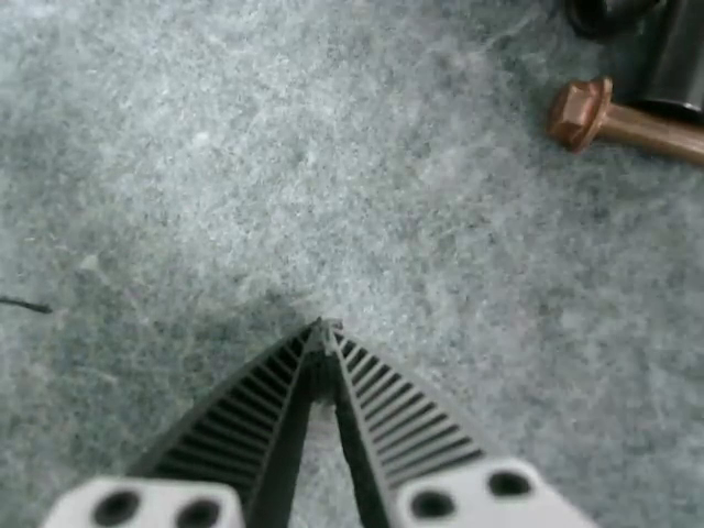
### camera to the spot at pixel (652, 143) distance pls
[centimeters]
I'd say 13.4 cm.

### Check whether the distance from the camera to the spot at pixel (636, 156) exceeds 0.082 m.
Yes

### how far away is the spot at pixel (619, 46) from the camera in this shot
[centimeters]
I'd estimate 14.6 cm.

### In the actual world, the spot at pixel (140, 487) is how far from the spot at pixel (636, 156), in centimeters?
14.6 cm

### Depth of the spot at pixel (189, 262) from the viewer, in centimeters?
14.9 cm.

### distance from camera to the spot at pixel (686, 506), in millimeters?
Around 128 mm.

